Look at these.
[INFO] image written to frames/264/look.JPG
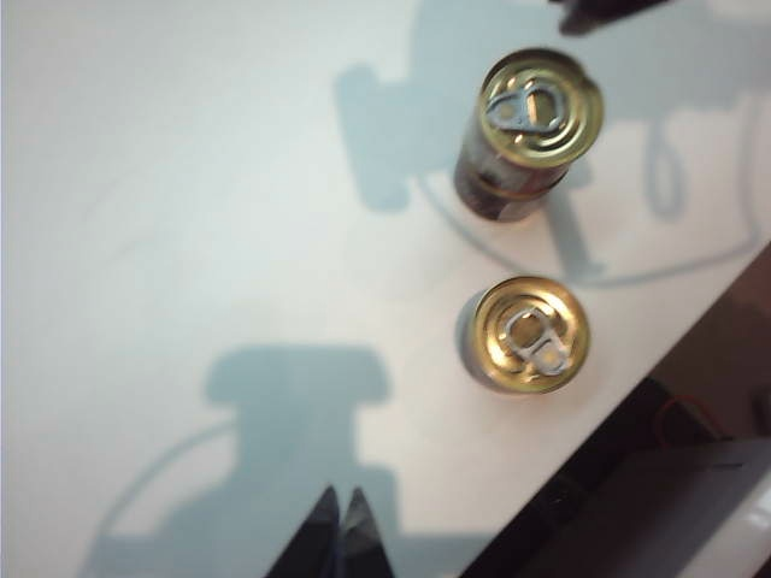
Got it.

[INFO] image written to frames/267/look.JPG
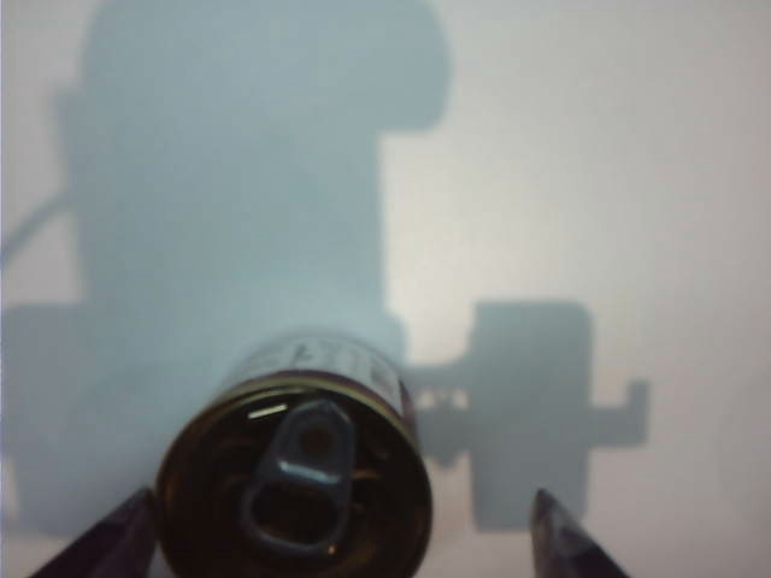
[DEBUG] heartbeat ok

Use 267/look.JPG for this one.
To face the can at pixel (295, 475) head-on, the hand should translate 0.4 inches left and 0.0 inches up.
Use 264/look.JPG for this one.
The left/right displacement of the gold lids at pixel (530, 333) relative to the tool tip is 2.7 inches right.
